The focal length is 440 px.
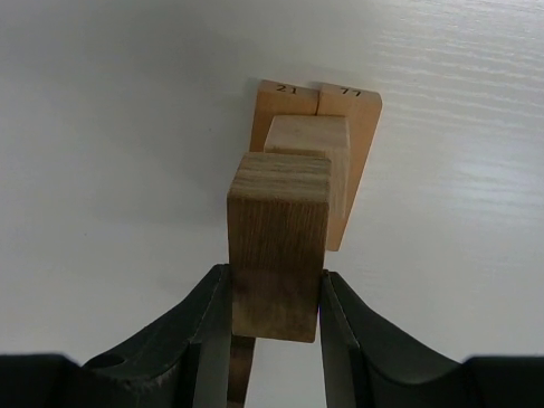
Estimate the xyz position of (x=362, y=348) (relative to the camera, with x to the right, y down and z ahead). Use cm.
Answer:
(1.6, 2.6, 7.8)

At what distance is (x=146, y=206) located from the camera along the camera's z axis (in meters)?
0.23

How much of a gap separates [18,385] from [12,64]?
0.20m

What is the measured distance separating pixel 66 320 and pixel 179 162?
0.15 m

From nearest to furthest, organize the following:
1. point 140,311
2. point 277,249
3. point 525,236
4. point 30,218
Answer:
1. point 277,249
2. point 525,236
3. point 30,218
4. point 140,311

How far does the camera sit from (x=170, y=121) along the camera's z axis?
0.20 m

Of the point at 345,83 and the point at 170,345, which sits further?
the point at 345,83

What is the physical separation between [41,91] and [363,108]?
0.14 meters

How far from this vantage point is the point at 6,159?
220mm

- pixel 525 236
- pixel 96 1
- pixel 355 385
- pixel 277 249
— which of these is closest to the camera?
pixel 355 385

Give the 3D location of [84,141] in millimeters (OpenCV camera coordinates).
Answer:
(-88, -30, 209)

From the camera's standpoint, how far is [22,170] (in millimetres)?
223

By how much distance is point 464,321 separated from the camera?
24.3 cm

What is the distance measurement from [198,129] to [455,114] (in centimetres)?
11.1

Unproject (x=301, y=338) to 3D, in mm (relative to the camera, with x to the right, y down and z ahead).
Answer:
(10, 46, 151)

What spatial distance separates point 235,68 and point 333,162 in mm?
64

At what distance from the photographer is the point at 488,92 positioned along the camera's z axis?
175 millimetres

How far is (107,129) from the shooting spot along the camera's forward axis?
0.20 m

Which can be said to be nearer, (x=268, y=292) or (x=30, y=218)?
(x=268, y=292)

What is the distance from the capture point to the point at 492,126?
0.18 m

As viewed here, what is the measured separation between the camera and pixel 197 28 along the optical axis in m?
0.18

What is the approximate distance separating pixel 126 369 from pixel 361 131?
136 millimetres

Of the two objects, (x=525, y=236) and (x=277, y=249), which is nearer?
(x=277, y=249)
